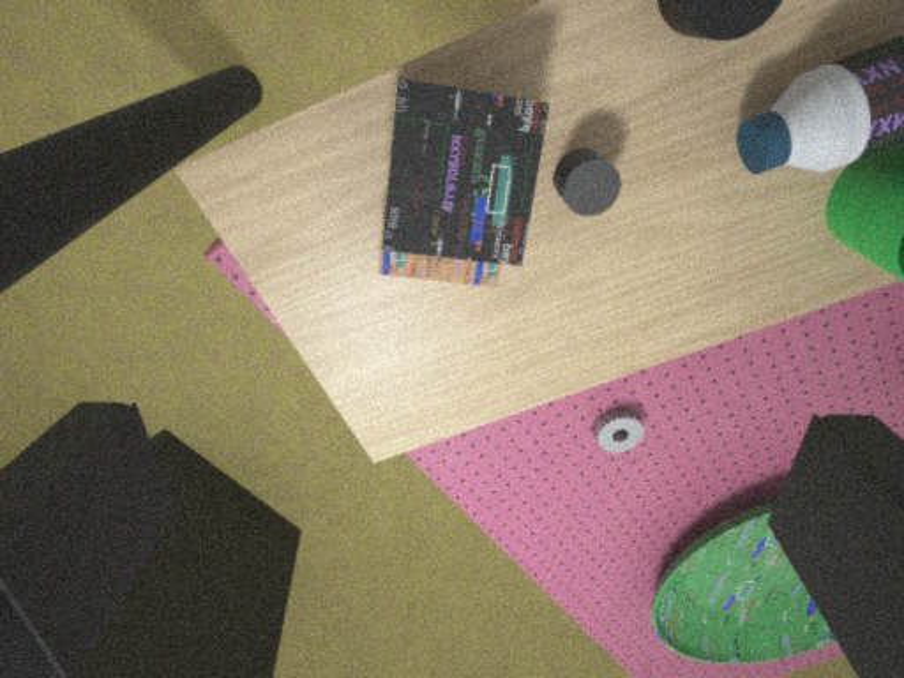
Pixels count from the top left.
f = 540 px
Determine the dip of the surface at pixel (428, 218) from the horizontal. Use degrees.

15 degrees

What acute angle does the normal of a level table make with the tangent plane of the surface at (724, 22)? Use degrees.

90 degrees

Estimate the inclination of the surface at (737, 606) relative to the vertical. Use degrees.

88 degrees

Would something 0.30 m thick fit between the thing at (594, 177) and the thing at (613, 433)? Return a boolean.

false

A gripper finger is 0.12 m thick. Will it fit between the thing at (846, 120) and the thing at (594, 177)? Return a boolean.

false

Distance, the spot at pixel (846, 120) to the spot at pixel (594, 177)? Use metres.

0.12 m

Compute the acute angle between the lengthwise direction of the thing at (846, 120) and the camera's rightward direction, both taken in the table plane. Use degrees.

21 degrees

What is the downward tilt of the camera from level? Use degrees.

57 degrees

